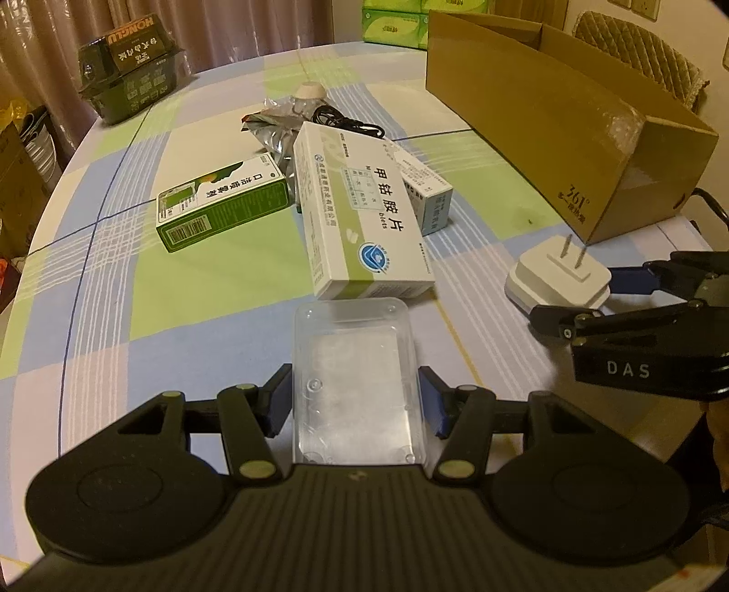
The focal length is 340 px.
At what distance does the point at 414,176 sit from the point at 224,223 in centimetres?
15.7

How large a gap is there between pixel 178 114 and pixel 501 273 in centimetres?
51.9

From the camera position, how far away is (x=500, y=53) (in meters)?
0.249

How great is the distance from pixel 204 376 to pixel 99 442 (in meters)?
0.141

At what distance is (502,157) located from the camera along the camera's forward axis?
13.07 inches

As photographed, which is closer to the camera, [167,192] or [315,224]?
[315,224]

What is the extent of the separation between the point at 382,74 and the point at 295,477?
0.586 meters

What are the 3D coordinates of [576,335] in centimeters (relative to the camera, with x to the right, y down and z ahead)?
(11.8, 1.8, 16.4)

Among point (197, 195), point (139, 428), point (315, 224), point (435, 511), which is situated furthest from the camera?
point (197, 195)

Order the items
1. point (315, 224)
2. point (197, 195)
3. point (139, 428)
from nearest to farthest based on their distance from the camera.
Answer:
point (139, 428) → point (315, 224) → point (197, 195)

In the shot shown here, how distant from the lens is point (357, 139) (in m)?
0.221

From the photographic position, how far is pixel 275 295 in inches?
9.12

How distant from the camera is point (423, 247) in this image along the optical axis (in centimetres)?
21.3

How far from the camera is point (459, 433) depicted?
0.083 metres

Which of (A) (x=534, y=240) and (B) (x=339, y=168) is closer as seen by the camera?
(B) (x=339, y=168)

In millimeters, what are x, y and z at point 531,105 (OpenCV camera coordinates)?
(155, -182, 251)

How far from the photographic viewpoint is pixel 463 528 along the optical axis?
0.162ft

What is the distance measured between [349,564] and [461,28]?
42.6 cm

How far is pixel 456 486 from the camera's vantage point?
64mm

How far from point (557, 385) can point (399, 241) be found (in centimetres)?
13.8

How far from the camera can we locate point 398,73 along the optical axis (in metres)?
0.476

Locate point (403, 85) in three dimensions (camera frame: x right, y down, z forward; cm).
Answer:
(5.9, -32.6, 44.1)

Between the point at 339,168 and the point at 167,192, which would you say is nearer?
the point at 339,168
